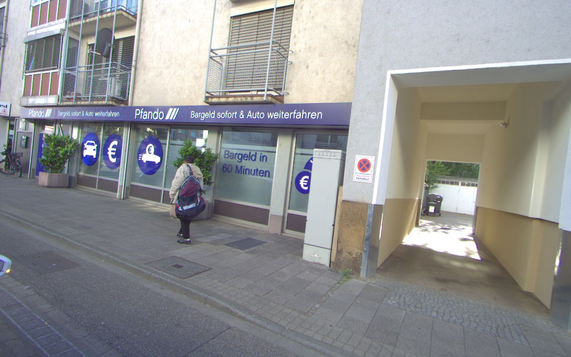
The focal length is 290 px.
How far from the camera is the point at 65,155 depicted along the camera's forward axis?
10726mm

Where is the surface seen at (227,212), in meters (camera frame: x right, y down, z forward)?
(-1.58, 0.66, 7.75)

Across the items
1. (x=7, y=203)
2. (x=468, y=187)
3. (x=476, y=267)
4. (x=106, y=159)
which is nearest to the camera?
(x=476, y=267)

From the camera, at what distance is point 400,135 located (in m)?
6.00

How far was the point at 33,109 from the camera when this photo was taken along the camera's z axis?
11823 millimetres

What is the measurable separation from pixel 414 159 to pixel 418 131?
840 millimetres

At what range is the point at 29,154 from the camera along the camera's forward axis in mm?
13128

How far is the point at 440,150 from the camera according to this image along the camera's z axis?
13.3 meters

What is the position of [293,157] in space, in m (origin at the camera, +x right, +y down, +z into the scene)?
(0.17, -0.66, 6.89)

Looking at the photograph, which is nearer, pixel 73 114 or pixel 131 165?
pixel 131 165

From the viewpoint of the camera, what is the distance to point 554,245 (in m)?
4.33

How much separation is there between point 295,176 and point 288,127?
1.12 m

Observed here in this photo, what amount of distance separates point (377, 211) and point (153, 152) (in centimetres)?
742

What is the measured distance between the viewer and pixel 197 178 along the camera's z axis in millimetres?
5431

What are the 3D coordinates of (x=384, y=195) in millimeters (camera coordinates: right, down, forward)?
(1546, 131, 4669)

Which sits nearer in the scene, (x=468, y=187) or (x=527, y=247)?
(x=527, y=247)

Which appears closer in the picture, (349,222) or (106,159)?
(349,222)

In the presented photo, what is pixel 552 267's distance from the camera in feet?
14.1

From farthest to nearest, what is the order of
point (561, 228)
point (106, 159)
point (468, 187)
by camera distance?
1. point (468, 187)
2. point (106, 159)
3. point (561, 228)

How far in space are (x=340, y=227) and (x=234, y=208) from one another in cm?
363

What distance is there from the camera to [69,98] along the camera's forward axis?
10.4 m

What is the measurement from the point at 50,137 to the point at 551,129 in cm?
1410

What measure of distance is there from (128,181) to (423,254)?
9.07m
